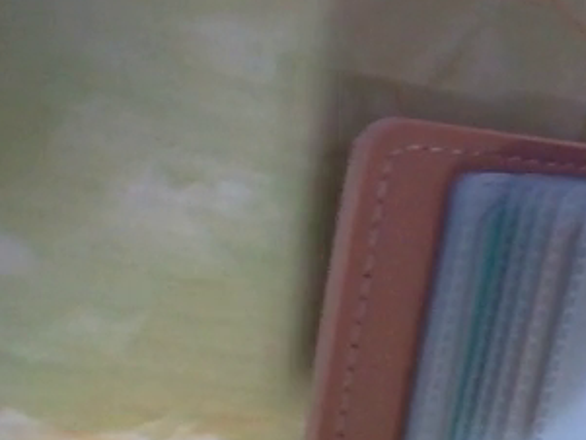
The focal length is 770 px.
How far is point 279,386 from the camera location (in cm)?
9.5

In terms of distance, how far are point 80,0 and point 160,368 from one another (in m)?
0.04

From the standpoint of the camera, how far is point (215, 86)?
0.08m

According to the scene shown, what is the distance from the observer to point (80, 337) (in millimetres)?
84

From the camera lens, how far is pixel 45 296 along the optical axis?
0.08 meters

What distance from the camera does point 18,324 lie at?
0.08 metres

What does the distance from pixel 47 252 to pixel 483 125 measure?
2.17 inches

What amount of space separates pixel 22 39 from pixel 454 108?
0.166ft

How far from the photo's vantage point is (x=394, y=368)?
93mm

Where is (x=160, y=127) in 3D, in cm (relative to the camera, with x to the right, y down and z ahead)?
(-1.4, -1.0, 8.2)

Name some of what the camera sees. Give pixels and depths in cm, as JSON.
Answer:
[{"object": "credit cards", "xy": [495, 291], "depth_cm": 9.1}]

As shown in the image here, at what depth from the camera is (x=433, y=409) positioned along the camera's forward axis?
9.5 centimetres

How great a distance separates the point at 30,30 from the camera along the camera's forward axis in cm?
7.5

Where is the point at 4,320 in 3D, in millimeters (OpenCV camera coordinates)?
(-30, 10, 81)

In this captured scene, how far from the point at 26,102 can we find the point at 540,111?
0.06 metres
